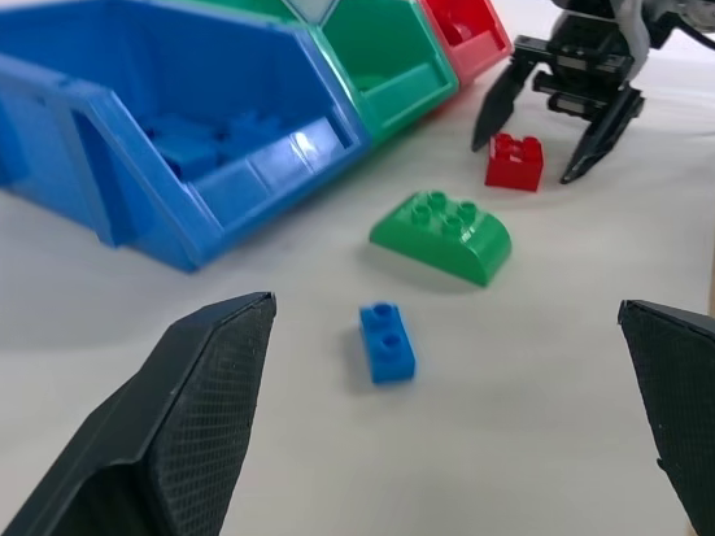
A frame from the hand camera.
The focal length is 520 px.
Question: Is the small blue block at (392,362) more than 3 cm in width?
Answer: No.

Question: Length of the square green block at (444,232) (longest side)?
Answer: 6.0 cm.

Question: ok so the small blue block at (392,362) and the square green block at (444,232), which one is further away from the camera in this shot
Answer: The square green block.

